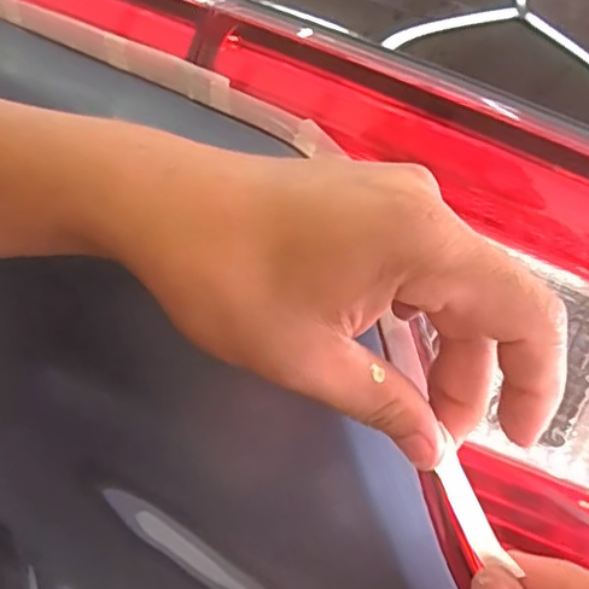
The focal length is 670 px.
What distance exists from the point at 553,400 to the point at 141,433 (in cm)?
17.8

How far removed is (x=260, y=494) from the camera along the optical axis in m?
0.297

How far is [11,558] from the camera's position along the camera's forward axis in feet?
1.059

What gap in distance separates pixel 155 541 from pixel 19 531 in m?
0.073

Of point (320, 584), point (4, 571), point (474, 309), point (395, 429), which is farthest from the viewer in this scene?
point (4, 571)

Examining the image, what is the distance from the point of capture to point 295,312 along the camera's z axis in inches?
8.00

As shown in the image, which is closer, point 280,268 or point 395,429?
point 280,268

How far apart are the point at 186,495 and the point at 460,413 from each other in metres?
0.131

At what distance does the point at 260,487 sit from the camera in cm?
29.8

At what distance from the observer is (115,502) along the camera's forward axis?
306 millimetres

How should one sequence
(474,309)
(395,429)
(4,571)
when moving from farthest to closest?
(4,571) > (395,429) > (474,309)

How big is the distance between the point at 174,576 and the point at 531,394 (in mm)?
180

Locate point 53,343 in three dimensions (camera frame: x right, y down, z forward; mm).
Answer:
(-117, 24, 321)

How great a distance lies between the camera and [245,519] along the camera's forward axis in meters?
0.297

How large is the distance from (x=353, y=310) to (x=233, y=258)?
0.039 m

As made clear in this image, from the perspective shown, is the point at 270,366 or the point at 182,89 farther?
the point at 182,89

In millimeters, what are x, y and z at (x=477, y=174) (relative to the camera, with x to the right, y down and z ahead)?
(92, -61, 346)

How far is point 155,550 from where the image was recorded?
0.301m

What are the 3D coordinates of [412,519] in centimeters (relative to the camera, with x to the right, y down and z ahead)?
(4.8, 9.2, 28.8)

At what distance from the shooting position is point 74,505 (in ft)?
1.029

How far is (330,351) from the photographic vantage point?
212 mm
